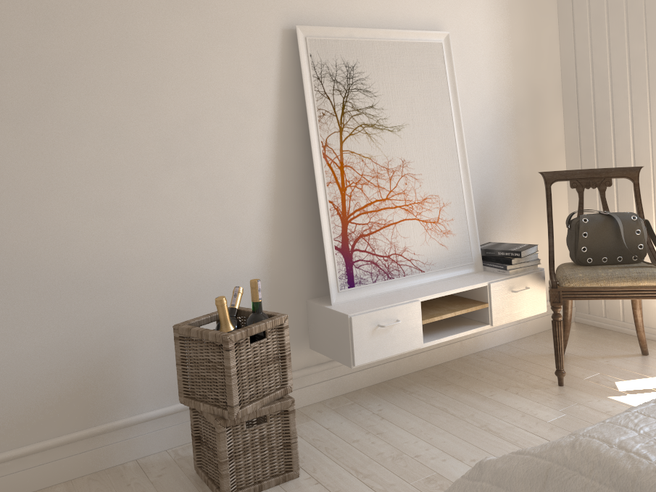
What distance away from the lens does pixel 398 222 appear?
2.84 metres

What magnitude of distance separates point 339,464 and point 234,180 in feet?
3.66

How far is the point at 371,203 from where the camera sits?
9.09 ft

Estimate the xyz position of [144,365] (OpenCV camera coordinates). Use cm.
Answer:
(-68, 44, 244)

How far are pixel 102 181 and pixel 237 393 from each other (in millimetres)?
894

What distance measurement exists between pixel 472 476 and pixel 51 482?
5.10 feet

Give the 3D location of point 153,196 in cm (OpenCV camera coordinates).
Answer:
(-65, -18, 239)

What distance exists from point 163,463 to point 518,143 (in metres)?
2.29

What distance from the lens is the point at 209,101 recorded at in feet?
8.06

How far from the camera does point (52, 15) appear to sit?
6.99ft

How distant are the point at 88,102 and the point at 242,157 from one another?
0.62 m

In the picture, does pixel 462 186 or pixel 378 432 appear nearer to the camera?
pixel 378 432

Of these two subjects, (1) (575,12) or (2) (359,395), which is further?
(1) (575,12)

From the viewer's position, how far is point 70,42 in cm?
217

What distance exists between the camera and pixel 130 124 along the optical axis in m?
2.31

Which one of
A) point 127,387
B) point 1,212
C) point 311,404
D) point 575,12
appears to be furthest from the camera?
point 575,12

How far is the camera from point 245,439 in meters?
2.13

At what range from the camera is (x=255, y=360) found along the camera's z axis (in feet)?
6.99

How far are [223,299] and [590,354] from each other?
6.48ft

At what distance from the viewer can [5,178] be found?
83.6 inches

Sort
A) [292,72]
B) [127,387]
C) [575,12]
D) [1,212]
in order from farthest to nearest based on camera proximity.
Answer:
1. [575,12]
2. [292,72]
3. [127,387]
4. [1,212]

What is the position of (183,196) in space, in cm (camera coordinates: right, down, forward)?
(-56, -19, 245)
